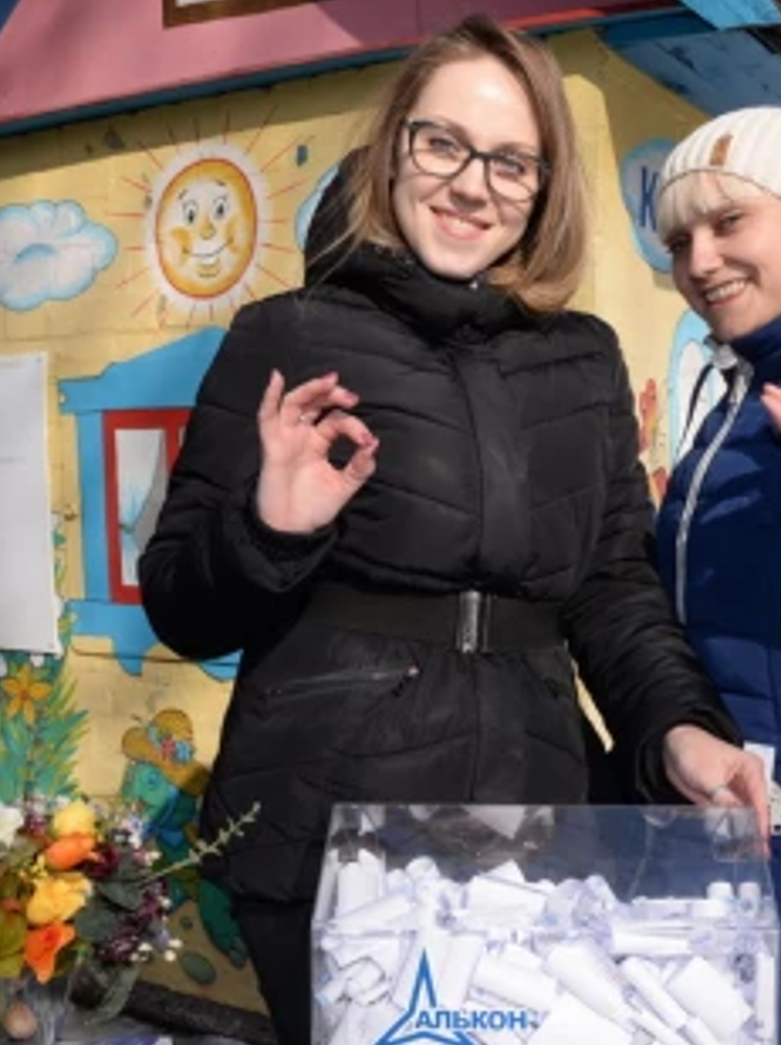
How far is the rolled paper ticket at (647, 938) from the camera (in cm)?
137.3
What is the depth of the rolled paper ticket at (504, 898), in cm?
140.7
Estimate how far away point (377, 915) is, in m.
1.389
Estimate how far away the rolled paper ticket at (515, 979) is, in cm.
135.4
